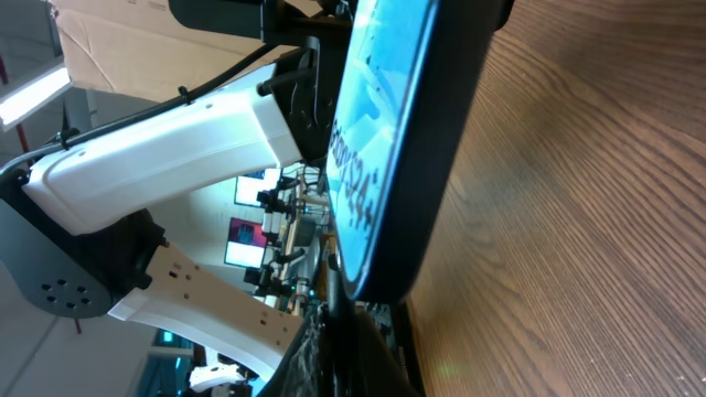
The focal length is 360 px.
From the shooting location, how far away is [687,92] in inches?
8.00

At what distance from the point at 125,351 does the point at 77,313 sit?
172.39 inches

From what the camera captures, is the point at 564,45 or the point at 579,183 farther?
the point at 564,45

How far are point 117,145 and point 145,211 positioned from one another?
11.1 centimetres

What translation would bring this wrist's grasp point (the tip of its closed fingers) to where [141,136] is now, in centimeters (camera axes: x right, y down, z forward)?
(-13.4, -7.4, 13.5)

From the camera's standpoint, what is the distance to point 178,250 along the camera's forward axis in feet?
1.12

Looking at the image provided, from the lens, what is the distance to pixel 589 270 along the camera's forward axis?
0.24 m

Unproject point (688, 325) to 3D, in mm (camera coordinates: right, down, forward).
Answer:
(176, 67, 184)

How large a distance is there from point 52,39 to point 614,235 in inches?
168.11

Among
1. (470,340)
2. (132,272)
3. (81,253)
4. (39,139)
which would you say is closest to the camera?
(81,253)

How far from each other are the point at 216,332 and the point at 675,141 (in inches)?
15.24

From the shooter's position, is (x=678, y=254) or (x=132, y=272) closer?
(x=678, y=254)

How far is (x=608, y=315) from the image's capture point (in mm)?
226

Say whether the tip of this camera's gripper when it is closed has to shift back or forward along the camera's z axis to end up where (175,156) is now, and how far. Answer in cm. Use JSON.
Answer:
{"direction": "forward", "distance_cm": 13.9}

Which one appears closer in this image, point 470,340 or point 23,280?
point 23,280

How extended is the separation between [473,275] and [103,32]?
802mm

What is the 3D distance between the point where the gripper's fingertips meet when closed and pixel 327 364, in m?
0.03

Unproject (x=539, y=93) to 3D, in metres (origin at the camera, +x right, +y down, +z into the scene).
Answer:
(0.172, -0.094, 0.323)

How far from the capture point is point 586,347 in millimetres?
237

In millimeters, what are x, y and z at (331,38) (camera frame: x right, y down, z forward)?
(-10, -88, 197)

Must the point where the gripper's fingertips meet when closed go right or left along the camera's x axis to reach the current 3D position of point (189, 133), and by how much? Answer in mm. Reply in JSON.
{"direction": "left", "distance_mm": 102}

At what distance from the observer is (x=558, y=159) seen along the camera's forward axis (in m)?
0.29

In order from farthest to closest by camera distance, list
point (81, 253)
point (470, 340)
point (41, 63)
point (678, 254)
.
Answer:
1. point (41, 63)
2. point (470, 340)
3. point (81, 253)
4. point (678, 254)

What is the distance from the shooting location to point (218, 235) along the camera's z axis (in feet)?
12.82

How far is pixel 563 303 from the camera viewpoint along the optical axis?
0.857ft

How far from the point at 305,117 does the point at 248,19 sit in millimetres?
60

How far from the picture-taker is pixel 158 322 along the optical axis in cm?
32.5
